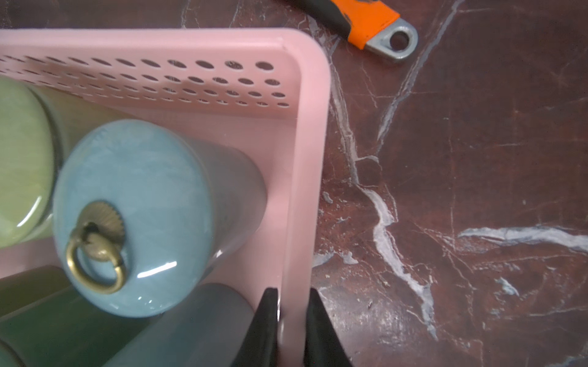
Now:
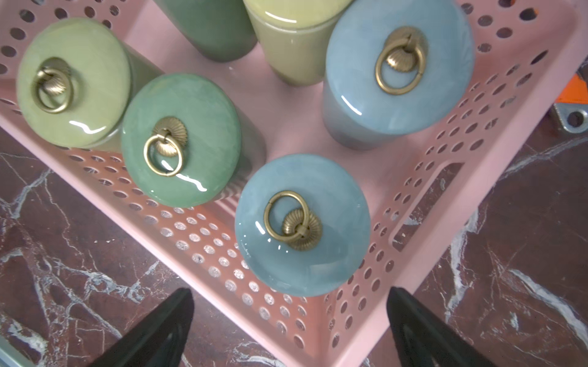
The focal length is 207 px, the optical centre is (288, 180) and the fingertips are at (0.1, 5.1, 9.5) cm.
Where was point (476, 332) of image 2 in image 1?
[476, 327]
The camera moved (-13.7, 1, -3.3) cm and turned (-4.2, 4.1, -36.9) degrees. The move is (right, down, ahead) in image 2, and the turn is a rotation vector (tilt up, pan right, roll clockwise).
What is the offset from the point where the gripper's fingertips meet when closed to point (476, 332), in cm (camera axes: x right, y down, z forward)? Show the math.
Match in image 1: (476, 327)
Lens distortion: small
Without the rotation = (476, 327) rotated by (4.2, -4.1, 36.9) degrees = (335, 370)
Disparity in x = 335 - 476 = -141 px
Pixels from centre = 335 - 288 = 47 px
Depth = (focal length * move right - pixels from centre * move ahead) / disparity = (207 * (-13.7) - 47 * (-3.3)) / (-141) = (-2835.9 - (-155.1)) / (-141) = -2680.8 / (-141) = 19.0 cm
Right of the camera ≈ 17.3 cm
Down from the camera ≈ 13.1 cm
Offset = (right, down, depth) - fingertips = (17.3, 13.1, 19.0) - (0.1, 5.1, 9.5) = (17.2, 8.0, 9.5) cm
If I closed now, would that point be between the fingertips? no
